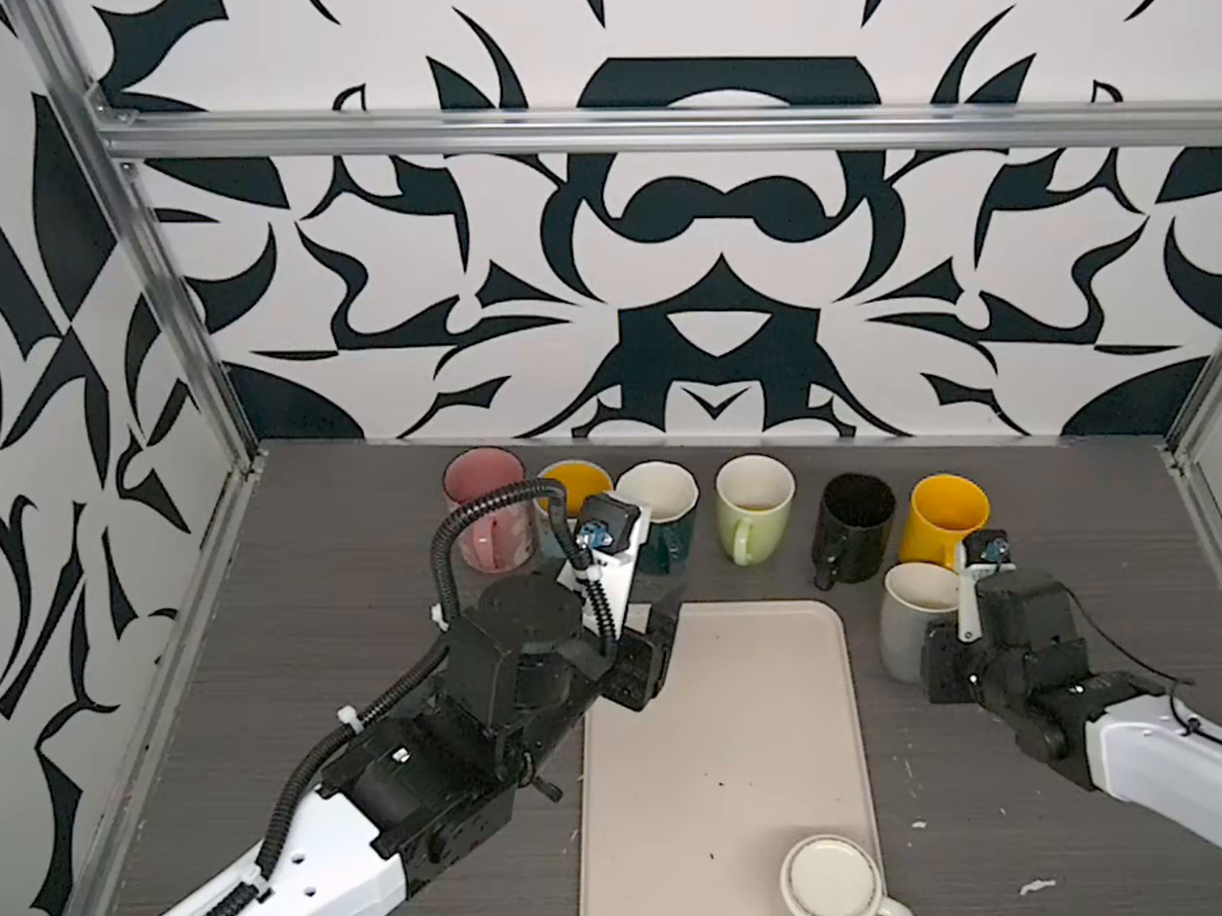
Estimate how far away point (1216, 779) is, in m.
0.556
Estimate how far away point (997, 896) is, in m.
0.881
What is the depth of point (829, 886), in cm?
80.6
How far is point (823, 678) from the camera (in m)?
1.019
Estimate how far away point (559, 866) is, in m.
0.907
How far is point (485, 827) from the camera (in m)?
0.552
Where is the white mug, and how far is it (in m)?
(835, 898), 0.800 m
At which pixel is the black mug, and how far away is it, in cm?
(853, 521), 104.1 cm
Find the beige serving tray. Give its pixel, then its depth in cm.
(693, 807), 93.2 cm
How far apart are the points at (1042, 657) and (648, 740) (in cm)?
40.1
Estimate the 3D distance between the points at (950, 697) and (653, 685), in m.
0.302
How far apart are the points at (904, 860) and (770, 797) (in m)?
0.132
